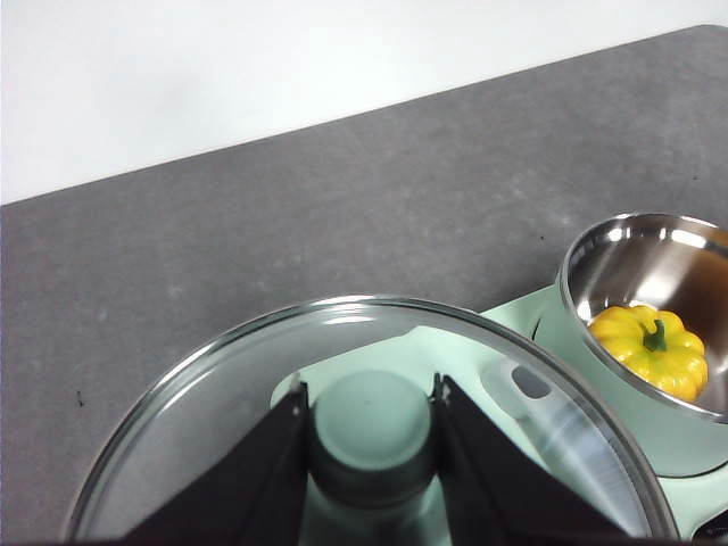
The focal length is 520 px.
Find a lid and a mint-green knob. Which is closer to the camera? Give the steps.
Lid: pixel (206, 404), depth: about 16.8 cm
Mint-green knob: pixel (372, 457), depth: about 10.5 cm
Comparison: 10.5 < 16.8
Answer: mint-green knob
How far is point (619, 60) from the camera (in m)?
0.78
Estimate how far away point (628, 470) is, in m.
0.15
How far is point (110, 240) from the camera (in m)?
0.53
